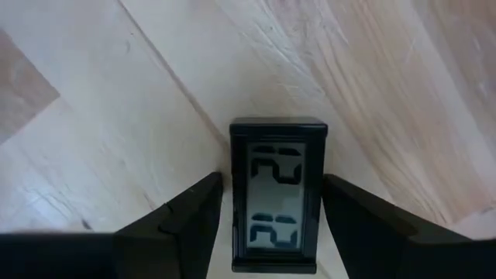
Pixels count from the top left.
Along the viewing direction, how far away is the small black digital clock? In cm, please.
10.0 cm
